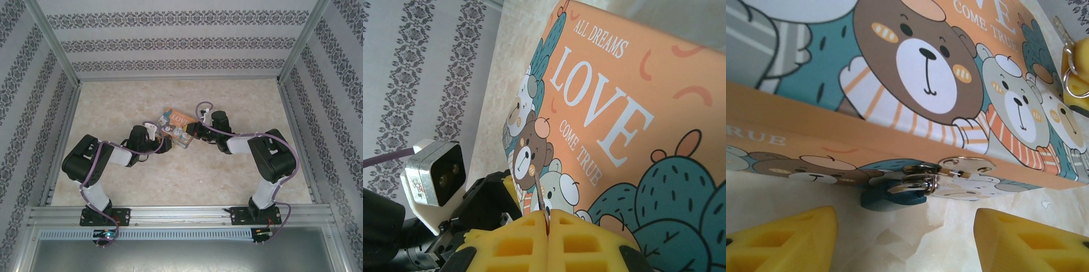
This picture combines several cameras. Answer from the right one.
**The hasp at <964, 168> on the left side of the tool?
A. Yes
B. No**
B.

